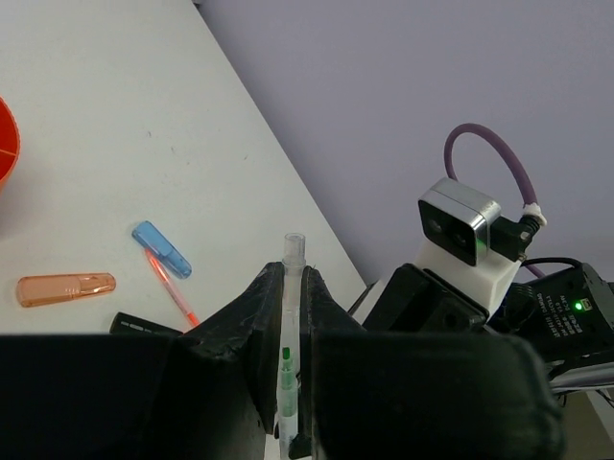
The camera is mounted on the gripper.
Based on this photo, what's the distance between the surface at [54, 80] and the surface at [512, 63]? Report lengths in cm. Straight line: 65 cm.
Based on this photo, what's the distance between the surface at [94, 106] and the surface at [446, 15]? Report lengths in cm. Straight line: 55 cm.
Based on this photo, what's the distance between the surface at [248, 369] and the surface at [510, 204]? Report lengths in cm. Straight line: 68 cm.
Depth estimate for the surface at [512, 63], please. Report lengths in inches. It's 23 in away.
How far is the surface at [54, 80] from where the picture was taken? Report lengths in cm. 46 cm.
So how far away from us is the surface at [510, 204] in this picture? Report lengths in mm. I'd say 639 mm.
